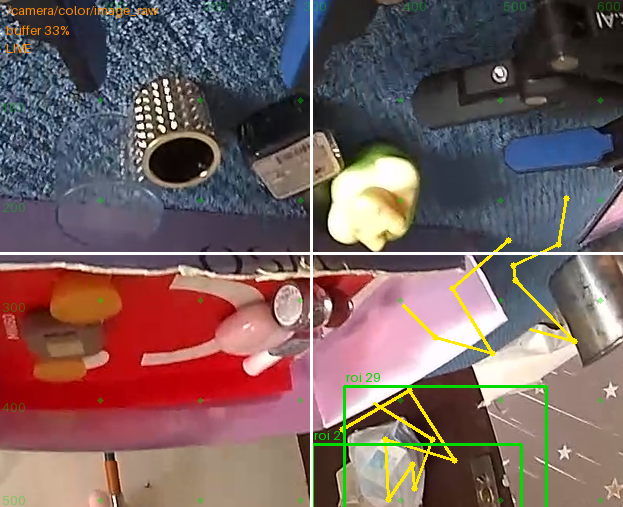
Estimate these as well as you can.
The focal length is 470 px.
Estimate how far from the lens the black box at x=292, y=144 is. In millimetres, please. ~164mm
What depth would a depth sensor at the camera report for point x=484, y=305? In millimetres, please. ~288mm
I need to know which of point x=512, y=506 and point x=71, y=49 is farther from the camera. point x=512, y=506
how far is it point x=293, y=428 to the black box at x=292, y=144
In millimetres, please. ~313mm
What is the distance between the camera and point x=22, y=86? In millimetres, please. ~125mm
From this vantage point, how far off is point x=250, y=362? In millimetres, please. ~373mm
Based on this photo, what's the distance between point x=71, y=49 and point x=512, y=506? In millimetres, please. ~1076mm
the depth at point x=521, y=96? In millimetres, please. ~124mm
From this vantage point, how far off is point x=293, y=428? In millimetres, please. ~407mm
